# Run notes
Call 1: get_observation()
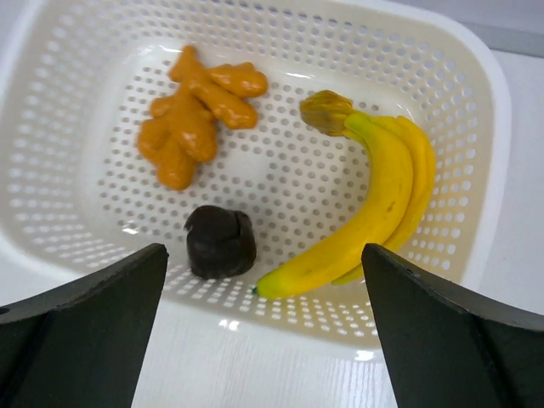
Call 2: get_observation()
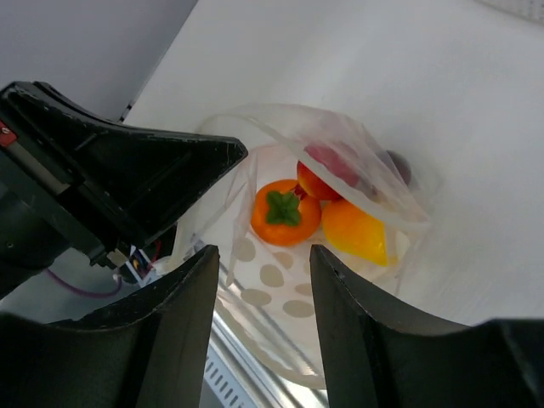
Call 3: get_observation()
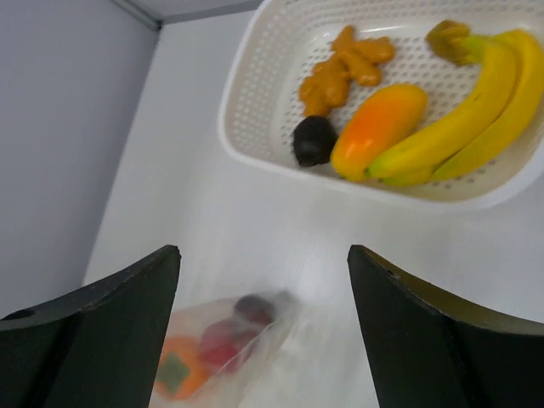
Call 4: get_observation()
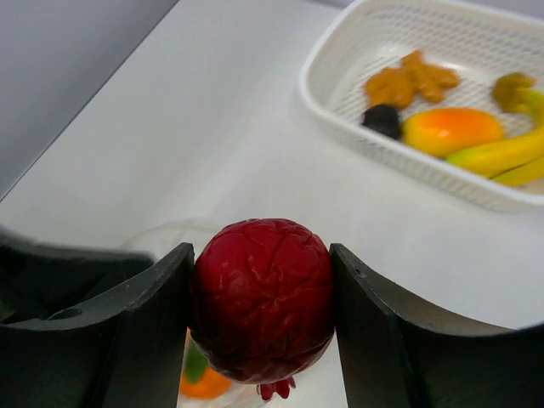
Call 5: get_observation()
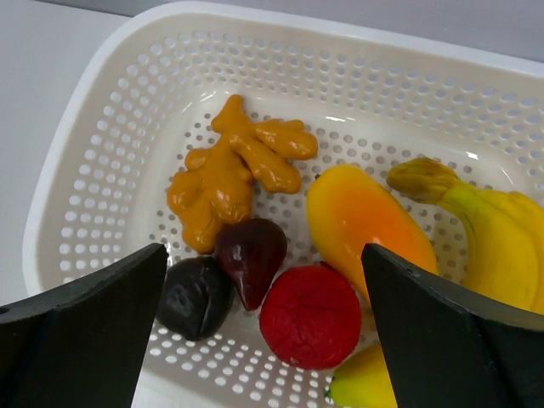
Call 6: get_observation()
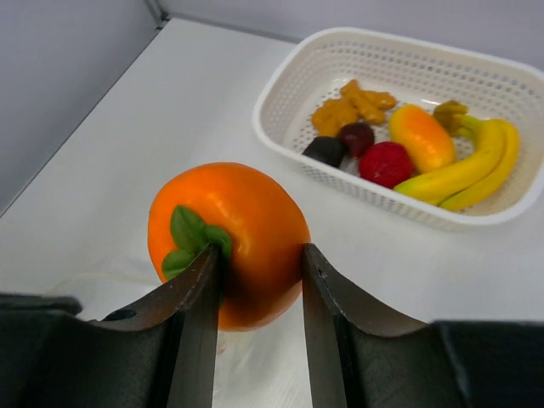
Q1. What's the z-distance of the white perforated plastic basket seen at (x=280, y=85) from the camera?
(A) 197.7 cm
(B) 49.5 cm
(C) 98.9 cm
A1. B

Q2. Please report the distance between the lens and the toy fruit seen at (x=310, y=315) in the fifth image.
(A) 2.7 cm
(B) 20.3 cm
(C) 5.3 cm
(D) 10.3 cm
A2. B

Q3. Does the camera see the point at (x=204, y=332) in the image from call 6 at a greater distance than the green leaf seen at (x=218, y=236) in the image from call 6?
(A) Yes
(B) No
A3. B

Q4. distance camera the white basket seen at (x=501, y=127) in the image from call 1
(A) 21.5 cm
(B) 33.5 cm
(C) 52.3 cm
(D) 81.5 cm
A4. A

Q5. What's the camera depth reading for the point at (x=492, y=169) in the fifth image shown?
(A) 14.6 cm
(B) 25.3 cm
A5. B

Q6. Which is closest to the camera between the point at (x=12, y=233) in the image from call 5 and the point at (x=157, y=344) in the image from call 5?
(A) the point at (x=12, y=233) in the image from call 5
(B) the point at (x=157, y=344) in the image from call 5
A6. B

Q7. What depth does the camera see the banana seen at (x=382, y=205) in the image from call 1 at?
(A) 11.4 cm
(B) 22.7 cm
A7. B

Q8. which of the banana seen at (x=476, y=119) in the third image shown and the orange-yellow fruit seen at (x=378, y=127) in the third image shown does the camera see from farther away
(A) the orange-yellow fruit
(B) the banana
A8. A

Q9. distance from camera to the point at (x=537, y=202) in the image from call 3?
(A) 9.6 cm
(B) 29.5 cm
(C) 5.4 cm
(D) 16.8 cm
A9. B

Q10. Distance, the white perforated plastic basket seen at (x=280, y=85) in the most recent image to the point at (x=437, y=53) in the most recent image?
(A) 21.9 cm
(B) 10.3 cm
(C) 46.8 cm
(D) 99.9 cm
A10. A

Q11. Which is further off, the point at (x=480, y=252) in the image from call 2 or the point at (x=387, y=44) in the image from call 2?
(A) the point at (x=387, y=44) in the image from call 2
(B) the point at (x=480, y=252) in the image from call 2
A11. A

